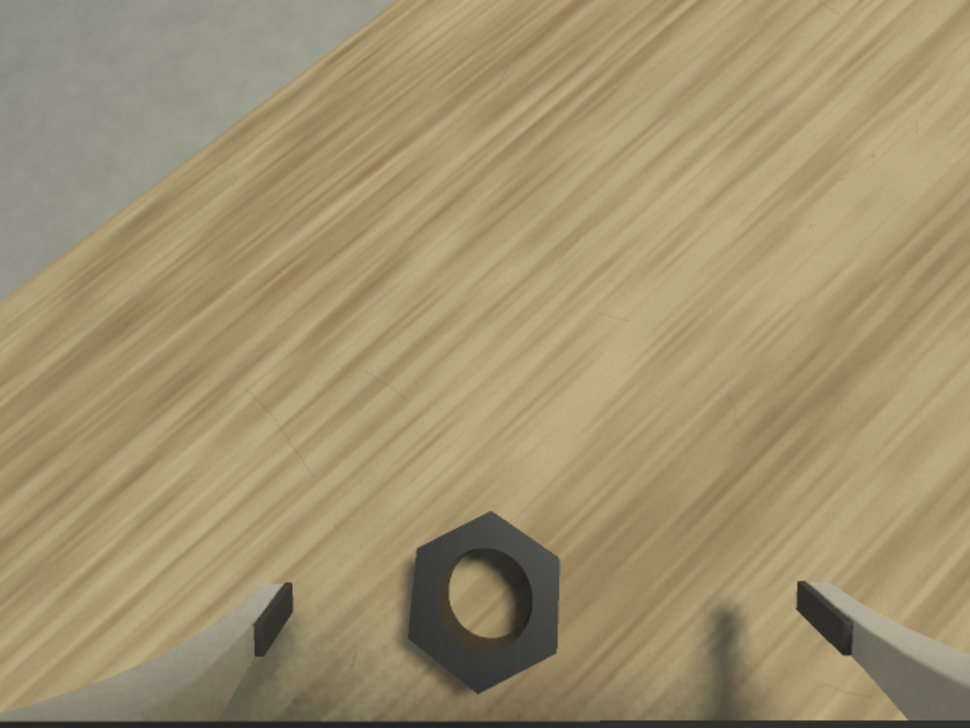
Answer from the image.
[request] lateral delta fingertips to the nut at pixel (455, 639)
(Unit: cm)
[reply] Left by 1.8 cm.
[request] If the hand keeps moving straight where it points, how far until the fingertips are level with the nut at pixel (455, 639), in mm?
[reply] 11 mm.
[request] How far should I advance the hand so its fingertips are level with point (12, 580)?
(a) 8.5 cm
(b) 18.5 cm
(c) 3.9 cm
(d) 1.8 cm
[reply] c
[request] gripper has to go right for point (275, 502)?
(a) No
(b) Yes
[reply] a
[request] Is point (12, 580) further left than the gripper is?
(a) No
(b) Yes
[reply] b
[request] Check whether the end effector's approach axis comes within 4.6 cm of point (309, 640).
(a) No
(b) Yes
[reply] a
